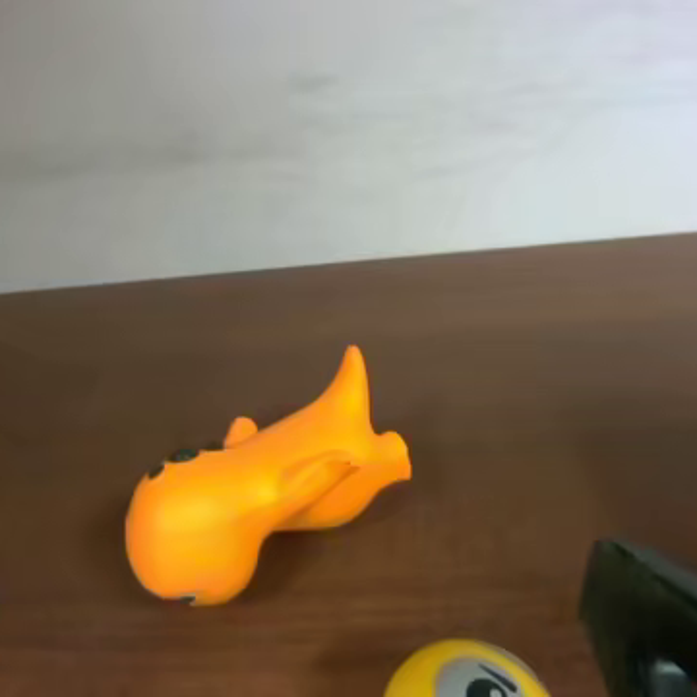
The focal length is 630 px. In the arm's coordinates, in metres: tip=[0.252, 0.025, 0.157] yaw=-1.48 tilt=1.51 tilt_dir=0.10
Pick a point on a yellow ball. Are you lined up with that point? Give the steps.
Yellow ball: at (457, 666)
Going straight down, the gripper lands: below the picture
Offset right in the picture ≈ 0.040 m
Offset up in the picture ≈ 0.055 m
Picture right, in the arm's axes = (cos(yaw), sin(yaw)) = (cos(-1.48), sin(-1.48)) = (0.091, -0.996)
Picture up, in the arm's axes = (-sin(yaw), cos(yaw)) = (0.996, 0.091)
Move = offset right × picture right + offset up × picture up = 0.040 × (0.091, -0.996) + 0.055 × (0.996, 0.091) = (0.058, -0.035) m
Target = tip + move = (0.252, 0.025) + (0.058, -0.035) = (0.310, -0.010) m
Length of the move = √(0.058² + (-0.035)²) = 0.068 m
Lined up (within 0.02 m)? 0.068 ≥ 0.02, so no
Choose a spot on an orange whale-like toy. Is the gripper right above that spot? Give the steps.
Orange whale-like toy: at (295, 475)
Going straight down, the gripper lands: below the picture
Offset right in the picture ≈ -0.011 m
Offset up in the picture ≈ 0.152 m
Picture right, in the arm's axes = (cos(yaw), sin(yaw)) = (cos(-1.48), sin(-1.48)) = (0.091, -0.996)
Picture up, in the arm's axes = (-sin(yaw), cos(yaw)) = (0.996, 0.091)
Move = offset right × picture right + offset up × picture up = -0.011 × (0.091, -0.996) + 0.152 × (0.996, 0.091) = (0.150, 0.025) m
Target = tip + move = (0.252, 0.025) + (0.150, 0.025) = (0.402, 0.050) m
Length of the move = √(0.150² + 0.025²) = 0.152 m
Lined up (within 0.02 m)? 0.152 ≥ 0.02, so no
